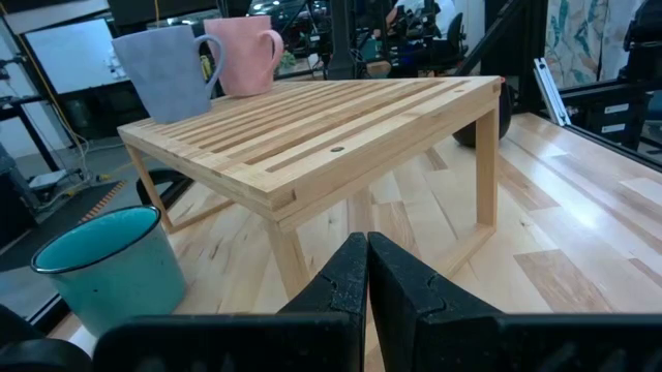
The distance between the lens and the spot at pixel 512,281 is 29.5 centimetres.
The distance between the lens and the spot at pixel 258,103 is 41.0 centimetres.
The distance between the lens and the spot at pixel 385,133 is 21.7 centimetres.
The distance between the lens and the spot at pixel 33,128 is 322.9 centimetres.
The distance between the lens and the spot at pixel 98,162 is 356.6 centimetres.
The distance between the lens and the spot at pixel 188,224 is 52.0 centimetres.
